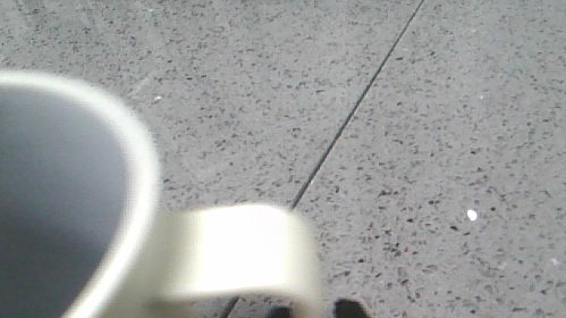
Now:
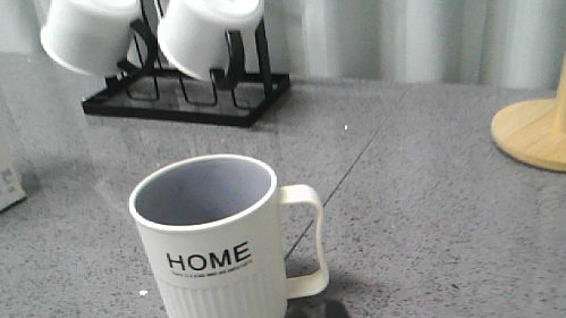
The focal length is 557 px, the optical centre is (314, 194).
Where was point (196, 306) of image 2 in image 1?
out of view
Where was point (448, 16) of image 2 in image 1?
out of view
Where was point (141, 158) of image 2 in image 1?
[1, 44]
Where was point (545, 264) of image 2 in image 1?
out of view
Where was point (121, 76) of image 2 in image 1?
out of view
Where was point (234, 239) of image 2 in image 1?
out of view
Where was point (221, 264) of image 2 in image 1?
out of view
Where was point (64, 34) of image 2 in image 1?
out of view
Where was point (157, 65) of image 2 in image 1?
out of view
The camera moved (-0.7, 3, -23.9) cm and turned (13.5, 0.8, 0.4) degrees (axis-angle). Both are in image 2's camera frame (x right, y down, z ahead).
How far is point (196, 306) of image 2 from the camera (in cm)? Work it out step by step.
Same point in image 1: out of view, so can't triangulate
Depth by eye ≈ 31.3 cm
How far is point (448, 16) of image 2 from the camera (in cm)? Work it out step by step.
Same point in image 1: out of view, so can't triangulate
Depth by eye ≈ 64.7 cm
